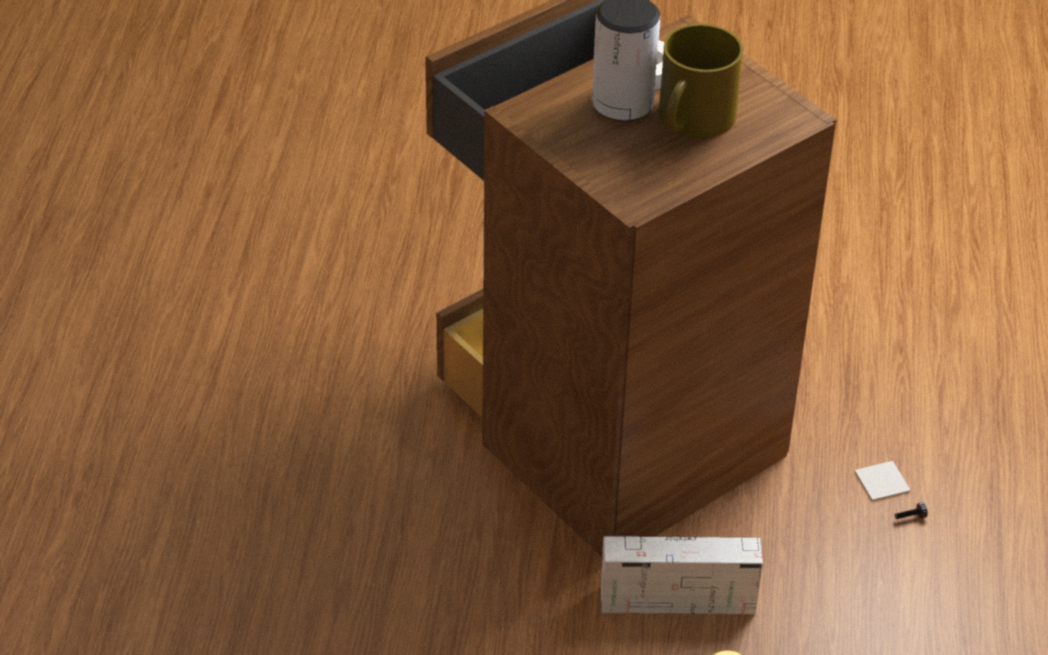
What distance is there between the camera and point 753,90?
2435 mm

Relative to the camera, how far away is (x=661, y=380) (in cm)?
246.4

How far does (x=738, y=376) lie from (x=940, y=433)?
1.157 ft

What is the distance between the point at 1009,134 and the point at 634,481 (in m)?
0.98

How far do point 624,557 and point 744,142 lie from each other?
1.596 ft

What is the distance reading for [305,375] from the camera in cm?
283.7

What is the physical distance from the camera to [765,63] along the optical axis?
3324mm

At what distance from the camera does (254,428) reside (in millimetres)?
2769

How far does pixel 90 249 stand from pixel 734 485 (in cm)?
92.6

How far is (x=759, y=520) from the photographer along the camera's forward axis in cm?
267.5

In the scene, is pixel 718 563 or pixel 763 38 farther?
pixel 763 38

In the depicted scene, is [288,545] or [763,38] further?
[763,38]

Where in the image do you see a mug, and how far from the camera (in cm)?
(700, 80), 232.1 cm

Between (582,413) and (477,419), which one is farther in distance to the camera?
(477,419)

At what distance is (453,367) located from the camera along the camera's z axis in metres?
2.78

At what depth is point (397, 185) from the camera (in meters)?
3.11

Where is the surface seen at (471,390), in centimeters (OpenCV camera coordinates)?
(-6.5, 7.8, 276.5)

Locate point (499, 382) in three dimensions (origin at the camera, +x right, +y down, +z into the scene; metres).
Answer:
(-0.029, 0.065, 2.648)

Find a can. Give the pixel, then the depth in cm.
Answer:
(625,58), 233.1 cm
